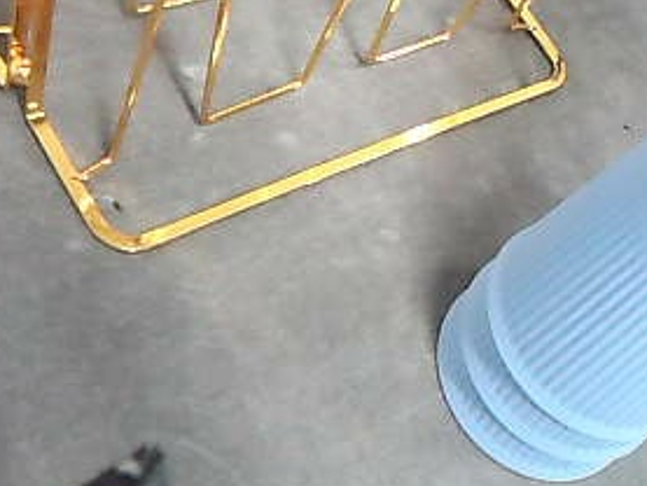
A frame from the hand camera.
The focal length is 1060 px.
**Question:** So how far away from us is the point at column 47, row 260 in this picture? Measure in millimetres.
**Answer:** I'd say 366 mm.

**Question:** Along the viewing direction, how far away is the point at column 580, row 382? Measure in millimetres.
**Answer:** That's 322 mm.

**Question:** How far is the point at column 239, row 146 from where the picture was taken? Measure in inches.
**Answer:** About 16.1 in from the camera.

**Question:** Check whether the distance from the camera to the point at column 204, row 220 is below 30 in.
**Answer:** yes

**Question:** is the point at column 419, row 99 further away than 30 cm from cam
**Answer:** yes

